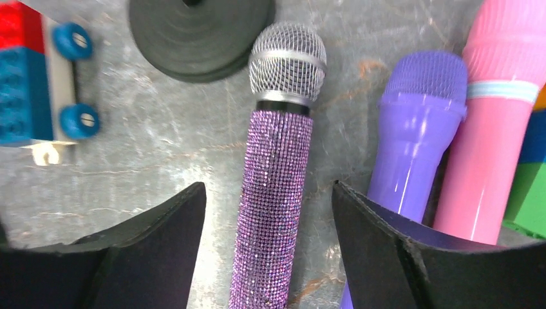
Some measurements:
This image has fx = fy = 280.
Prompt: Please compute the straight-line distance between the spot at x=326, y=276 and the spot at x=73, y=159.
a. 0.15 metres
b. 0.22 metres
Response: b

Prompt: Given the spot at x=82, y=66 and the spot at x=326, y=276, return the one closer to the camera.
a. the spot at x=82, y=66
b. the spot at x=326, y=276
Response: b

Prompt: What's the as-the-crow-flies distance from the spot at x=340, y=266 to the spot at x=113, y=269?
a. 0.17 metres
b. 0.75 metres
c. 0.35 metres
Response: a

Prompt: Looking at this photo, what's the depth of the spot at x=340, y=266?
a. 0.58 metres
b. 0.34 metres
c. 0.11 metres
d. 0.20 metres
Response: d

